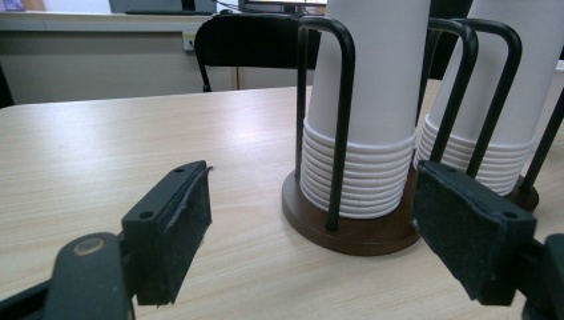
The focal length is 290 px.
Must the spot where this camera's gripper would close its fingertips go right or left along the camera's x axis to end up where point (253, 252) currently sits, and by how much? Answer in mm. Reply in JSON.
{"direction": "left", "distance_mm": 28}

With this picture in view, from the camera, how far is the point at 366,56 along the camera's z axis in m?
0.152

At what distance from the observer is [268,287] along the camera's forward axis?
160mm

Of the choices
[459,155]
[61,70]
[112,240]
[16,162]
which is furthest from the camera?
[61,70]

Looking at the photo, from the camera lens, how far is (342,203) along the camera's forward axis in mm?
188

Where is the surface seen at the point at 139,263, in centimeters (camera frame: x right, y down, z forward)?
(-3.3, 2.4, 6.6)

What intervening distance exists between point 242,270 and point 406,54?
0.152 meters

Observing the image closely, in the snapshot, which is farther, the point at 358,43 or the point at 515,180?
the point at 515,180

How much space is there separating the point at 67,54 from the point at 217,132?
1338 millimetres

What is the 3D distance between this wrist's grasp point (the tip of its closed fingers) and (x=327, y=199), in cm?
8.4

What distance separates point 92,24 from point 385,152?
1.503 m

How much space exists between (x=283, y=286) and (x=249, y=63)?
965mm

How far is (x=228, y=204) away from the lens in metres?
0.225

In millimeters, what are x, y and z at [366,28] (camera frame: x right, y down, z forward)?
(43, -68, 148)

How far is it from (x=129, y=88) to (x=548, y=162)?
5.118ft

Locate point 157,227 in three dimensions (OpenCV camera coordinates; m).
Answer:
(-0.028, 0.015, 0.064)

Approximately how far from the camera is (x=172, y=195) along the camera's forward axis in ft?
0.245

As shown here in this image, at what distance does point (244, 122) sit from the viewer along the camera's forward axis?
38.2cm

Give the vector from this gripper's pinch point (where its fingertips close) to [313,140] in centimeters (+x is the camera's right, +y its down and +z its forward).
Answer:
(1.1, -2.0, 7.4)

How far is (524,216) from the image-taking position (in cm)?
6.4

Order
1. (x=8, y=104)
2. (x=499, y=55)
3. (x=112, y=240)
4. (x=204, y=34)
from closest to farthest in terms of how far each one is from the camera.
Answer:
(x=112, y=240) → (x=499, y=55) → (x=204, y=34) → (x=8, y=104)

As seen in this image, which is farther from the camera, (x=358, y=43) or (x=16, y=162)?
(x=16, y=162)

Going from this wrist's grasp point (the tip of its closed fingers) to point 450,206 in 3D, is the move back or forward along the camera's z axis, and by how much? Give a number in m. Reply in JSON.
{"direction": "back", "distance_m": 0.032}

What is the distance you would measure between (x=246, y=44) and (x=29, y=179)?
0.823 metres

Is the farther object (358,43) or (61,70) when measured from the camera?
(61,70)

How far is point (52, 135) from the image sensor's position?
330mm

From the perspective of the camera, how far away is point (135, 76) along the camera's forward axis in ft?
4.601
